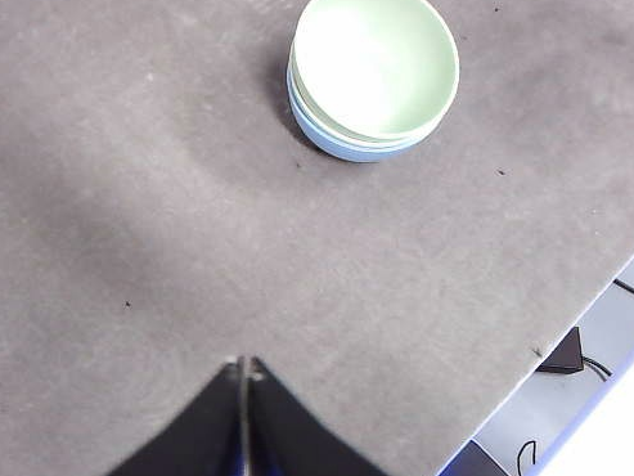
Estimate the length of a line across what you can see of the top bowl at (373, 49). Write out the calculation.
Real span ~ 13.8 cm
Edges: (293, 58), (457, 58)
Span in pixels = 457 - 293 = 164 px
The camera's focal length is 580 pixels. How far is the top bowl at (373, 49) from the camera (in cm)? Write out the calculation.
Distance = focal length * real span / span in pixels = 580 * 13.8 / 164 = 48.8 cm
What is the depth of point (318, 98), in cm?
47.9
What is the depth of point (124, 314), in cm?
46.6
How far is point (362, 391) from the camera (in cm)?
45.6
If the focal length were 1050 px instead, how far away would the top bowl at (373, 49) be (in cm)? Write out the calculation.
Distance = focal length * real span / span in pixels = 1050 * 13.8 / 164 = 88.4 cm
